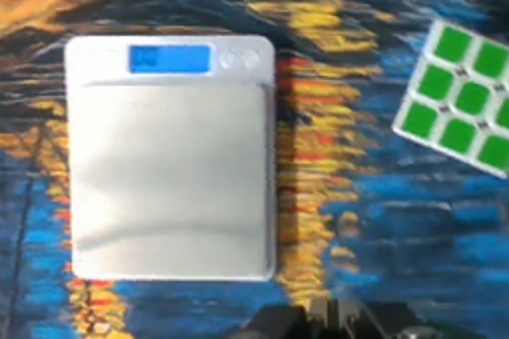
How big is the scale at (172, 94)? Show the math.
True span ~ 12.3 cm
Edges: (170, 36), (170, 278)
Span in pixels = 278 - 36 = 242 px
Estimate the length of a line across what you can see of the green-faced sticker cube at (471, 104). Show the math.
True span ~ 5.5 cm
Edges: (451, 156), (496, 42)
Span in pixels = sqrt((496 - 451)**2 + (156 - 42)**2) = 123 px
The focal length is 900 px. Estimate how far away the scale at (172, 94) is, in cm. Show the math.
Distance = focal length * true span / span in pixels = 900 * 12.3 / 242 = 45.7 cm
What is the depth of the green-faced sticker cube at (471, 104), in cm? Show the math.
Distance = focal length * true span / span in pixels = 900 * 5.5 / 123 = 40.2 cm
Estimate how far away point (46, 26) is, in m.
0.459
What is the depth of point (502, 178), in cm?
45.2
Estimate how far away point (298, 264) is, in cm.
46.6
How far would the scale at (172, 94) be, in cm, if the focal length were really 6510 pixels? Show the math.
Distance = focal length * true span / span in pixels = 6510 * 12.3 / 242 = 330.9 cm
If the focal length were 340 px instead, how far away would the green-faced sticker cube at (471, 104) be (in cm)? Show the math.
Distance = focal length * true span / span in pixels = 340 * 5.5 / 123 = 15.2 cm
